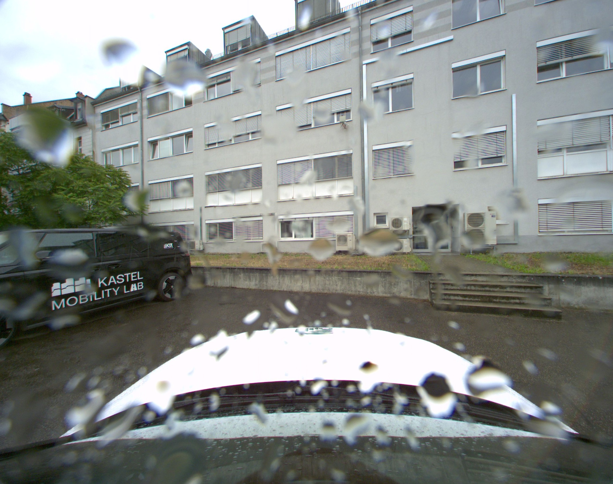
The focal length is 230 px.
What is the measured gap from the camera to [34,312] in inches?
145

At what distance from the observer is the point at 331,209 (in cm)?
1193

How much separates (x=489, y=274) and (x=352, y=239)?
21.2ft

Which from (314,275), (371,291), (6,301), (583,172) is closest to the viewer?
(6,301)

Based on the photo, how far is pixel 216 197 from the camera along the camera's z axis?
14674 millimetres

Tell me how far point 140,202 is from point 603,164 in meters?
21.9

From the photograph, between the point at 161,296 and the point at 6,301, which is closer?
the point at 6,301

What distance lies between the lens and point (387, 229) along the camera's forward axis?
1101 centimetres

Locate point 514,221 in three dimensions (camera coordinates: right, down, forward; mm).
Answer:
(8275, -787, 9316)

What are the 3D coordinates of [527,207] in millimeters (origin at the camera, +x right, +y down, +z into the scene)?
(8682, -1320, 9205)

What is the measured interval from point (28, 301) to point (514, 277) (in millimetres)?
9076

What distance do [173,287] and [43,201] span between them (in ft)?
38.7

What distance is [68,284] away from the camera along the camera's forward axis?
4.14m

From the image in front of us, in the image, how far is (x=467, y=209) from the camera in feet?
32.4

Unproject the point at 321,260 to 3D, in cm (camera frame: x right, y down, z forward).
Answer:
(40, 74, 875)

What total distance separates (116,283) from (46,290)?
105cm

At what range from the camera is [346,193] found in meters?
11.8

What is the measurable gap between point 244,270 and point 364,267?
3.68 meters

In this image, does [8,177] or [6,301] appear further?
[8,177]

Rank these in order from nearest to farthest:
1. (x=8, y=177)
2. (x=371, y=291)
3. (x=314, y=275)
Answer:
(x=371, y=291) → (x=314, y=275) → (x=8, y=177)

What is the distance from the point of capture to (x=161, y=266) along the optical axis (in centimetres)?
582

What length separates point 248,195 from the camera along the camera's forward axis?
547 inches

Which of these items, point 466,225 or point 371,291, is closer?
point 371,291
